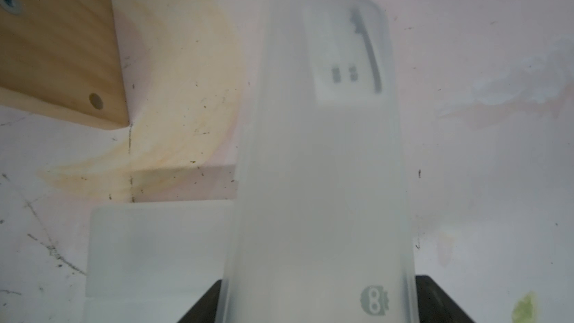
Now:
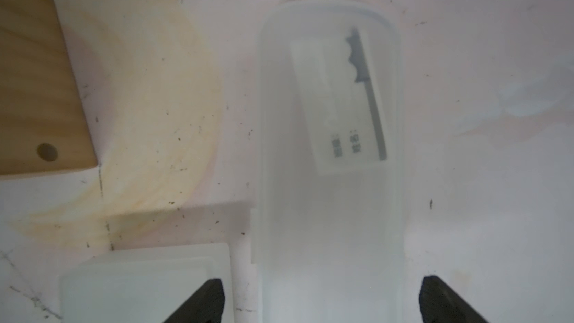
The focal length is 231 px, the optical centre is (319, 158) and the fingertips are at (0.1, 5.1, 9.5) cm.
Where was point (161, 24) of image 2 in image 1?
[198, 14]
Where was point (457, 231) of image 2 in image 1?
[442, 198]
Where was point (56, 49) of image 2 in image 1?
[107, 24]
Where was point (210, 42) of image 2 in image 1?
[238, 30]
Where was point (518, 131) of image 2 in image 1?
[488, 117]
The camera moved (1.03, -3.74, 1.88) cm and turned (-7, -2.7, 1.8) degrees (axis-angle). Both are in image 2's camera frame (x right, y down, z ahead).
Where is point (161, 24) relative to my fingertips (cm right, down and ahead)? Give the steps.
Same point in image 1: (198, 14)
Lens distortion: small
Corrected for the turn = (198, 14) rotated by (7, 2.7, -1.8) degrees = (197, -20)
Shift in y = -20 - 24 = -44 px
Pixels from centre = -20 - 158 = -178 px
Depth = (focal length * move down - pixels from centre * move ahead) / shift = (231 * (-3.74) - (-178) * 1.88) / (-44) = (-863.94 - (-334.64)) / (-44) = -529.3 / (-44) = 12.0 cm
Right of the camera ≈ -8.2 cm
Down from the camera ≈ -6.5 cm
From the fingertips = (right, down, depth) - fingertips = (-8.2, -6.5, 12.0) - (0.1, 5.1, 9.5) = (-8.3, -11.6, 2.5) cm
Would closing now pinch that exact spot? no
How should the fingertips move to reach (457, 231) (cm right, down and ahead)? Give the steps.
Same point in image 1: (442, 198)
Lens distortion: small
Corrected for the turn = (442, 198) rotated by (7, 2.7, -1.8) degrees = (455, 166)
Shift in y = 166 - 231 = -65 px
Pixels from centre = 166 - 158 = 8 px
Depth = (focal length * move down - pixels from centre * move ahead) / shift = (231 * (-3.74) - 8 * 1.88) / (-65) = (-863.94 - 15.04) / (-65) = -878.98 / (-65) = 13.5 cm
Right of the camera ≈ 8.1 cm
Down from the camera ≈ 4.0 cm
From the fingertips = (right, down, depth) - fingertips = (8.1, 4.0, 13.5) - (0.1, 5.1, 9.5) = (8.0, -1.1, 4.0) cm
Would closing now pinch that exact spot? no
